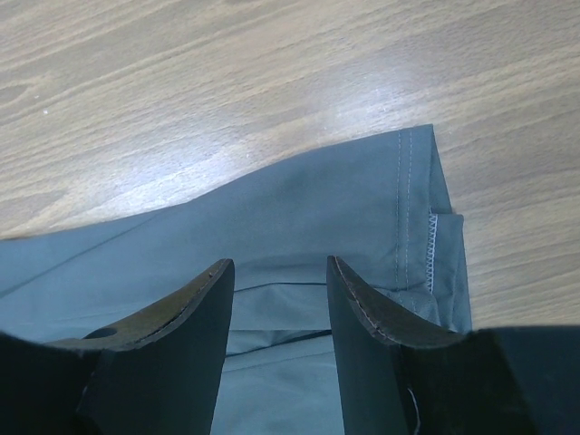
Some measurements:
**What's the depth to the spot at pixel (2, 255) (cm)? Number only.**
25.3

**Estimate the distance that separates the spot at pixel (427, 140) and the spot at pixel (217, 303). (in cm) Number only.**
15.4

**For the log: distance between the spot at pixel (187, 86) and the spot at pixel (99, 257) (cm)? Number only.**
13.1

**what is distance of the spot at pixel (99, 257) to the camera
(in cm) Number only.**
24.6

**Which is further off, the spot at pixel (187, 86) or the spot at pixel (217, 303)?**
spot at pixel (187, 86)

